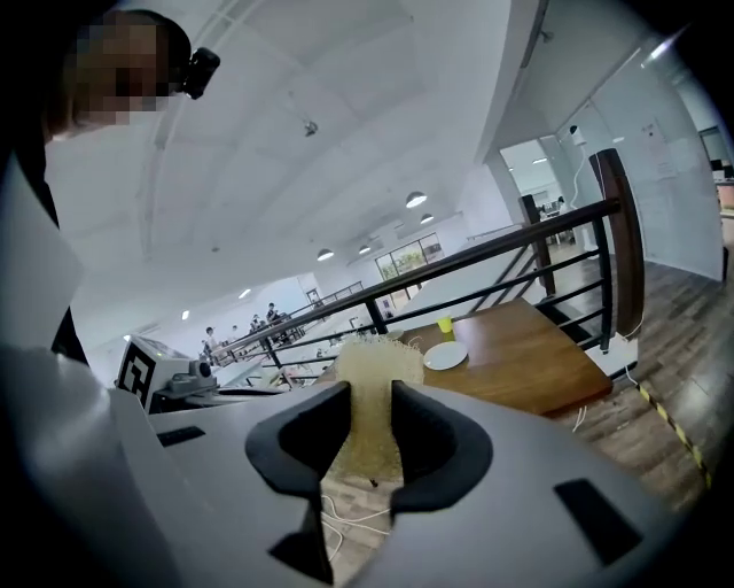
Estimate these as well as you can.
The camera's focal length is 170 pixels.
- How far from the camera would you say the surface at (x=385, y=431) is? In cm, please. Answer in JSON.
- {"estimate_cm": 10.0}
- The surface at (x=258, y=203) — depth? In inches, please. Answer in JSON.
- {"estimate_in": 121.8}
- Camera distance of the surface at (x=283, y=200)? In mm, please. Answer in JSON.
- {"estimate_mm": 3427}
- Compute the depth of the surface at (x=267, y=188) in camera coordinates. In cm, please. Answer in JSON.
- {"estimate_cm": 288.3}
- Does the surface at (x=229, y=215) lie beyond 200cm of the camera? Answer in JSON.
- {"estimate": true}
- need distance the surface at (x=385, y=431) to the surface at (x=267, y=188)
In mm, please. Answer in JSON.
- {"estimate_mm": 4159}
